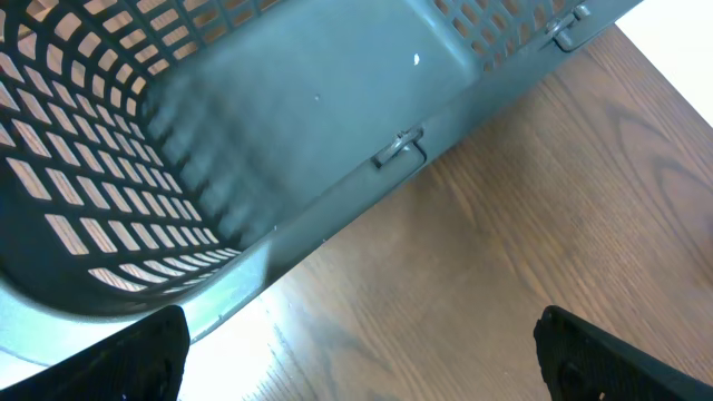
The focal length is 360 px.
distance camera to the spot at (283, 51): 17.8 inches
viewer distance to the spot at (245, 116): 17.1 inches
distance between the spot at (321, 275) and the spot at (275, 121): 7.5 inches
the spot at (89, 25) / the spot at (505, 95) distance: 13.5 inches
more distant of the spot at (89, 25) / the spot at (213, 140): the spot at (213, 140)
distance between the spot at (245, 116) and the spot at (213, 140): 1.9 inches
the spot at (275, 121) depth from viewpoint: 17.2 inches
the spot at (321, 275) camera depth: 16.2 inches
